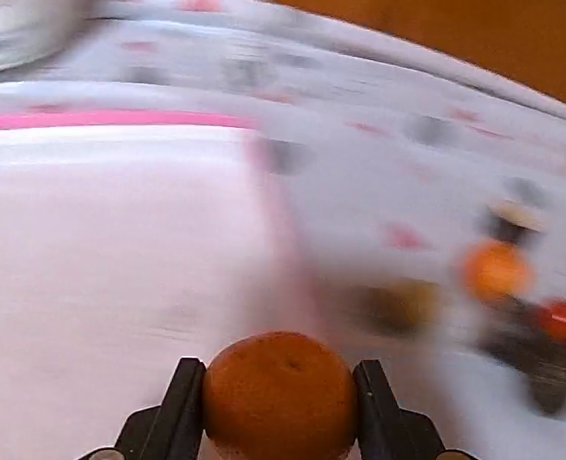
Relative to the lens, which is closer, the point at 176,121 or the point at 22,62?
the point at 176,121

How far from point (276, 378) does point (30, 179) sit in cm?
20.1

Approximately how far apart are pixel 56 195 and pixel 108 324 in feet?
0.281

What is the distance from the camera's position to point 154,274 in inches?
8.34

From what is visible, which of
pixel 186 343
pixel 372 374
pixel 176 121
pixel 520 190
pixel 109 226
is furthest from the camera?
pixel 520 190

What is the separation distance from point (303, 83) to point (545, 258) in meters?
0.237

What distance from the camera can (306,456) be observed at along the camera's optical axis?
93mm

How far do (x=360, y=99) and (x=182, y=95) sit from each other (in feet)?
0.493

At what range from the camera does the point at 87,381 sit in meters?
0.168

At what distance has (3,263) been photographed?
0.194m

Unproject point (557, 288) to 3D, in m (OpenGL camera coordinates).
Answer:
(0.194, -0.040, -0.292)

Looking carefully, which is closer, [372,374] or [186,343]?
[372,374]

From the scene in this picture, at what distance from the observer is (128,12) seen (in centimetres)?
39.1

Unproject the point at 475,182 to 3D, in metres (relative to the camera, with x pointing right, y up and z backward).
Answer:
(0.150, 0.038, -0.348)

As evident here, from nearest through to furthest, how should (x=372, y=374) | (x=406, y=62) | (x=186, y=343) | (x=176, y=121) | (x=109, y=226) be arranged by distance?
(x=372, y=374) < (x=186, y=343) < (x=109, y=226) < (x=176, y=121) < (x=406, y=62)

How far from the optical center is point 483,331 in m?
0.242

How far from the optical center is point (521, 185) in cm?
36.6

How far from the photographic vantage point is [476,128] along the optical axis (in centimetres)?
38.7

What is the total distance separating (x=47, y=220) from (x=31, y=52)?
0.172 m

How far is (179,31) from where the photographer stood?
400mm

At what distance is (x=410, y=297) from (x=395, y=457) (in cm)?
15.8

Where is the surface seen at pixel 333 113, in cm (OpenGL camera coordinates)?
(3.7, 8.4, -33.4)

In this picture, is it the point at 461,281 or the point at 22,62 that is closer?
the point at 461,281
